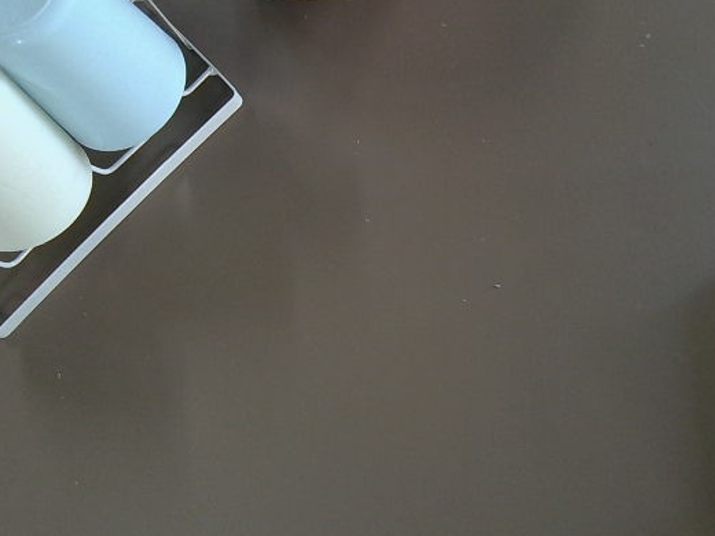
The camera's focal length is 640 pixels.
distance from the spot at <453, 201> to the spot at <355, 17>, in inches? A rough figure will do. I'd say 6 in.
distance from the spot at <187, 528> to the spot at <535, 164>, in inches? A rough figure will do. I'd say 12 in.
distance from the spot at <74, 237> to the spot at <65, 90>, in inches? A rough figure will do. I'd say 6 in.
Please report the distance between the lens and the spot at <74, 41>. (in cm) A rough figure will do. About 28 cm.
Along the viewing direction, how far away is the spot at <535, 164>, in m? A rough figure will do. It's roughly 0.40 m from the lens.
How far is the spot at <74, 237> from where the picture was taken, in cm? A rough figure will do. It's 42 cm away.
